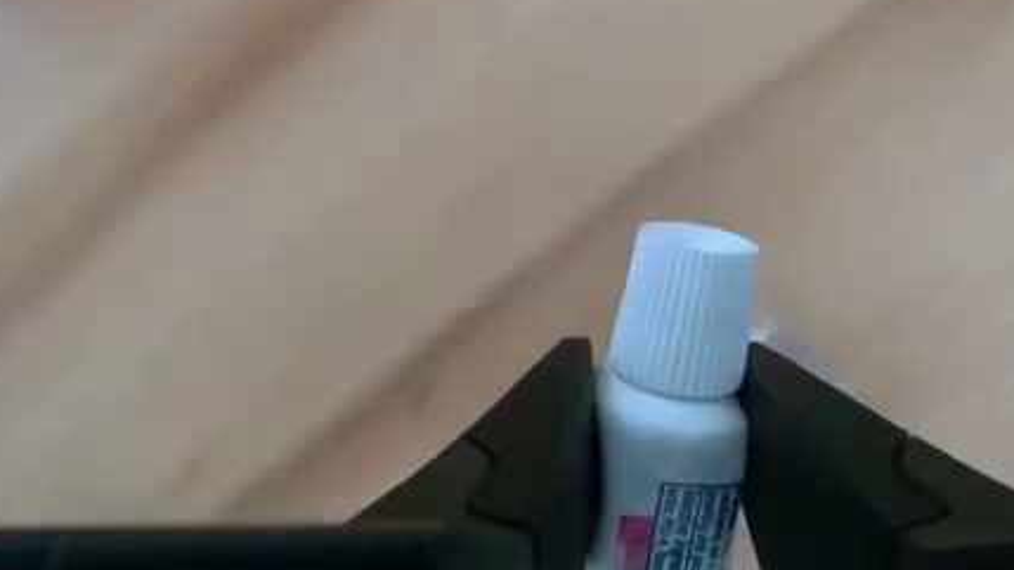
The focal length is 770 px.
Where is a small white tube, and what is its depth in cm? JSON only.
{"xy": [674, 367], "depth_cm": 9.0}
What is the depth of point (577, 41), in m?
0.169
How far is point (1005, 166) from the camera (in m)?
0.161
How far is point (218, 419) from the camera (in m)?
0.177
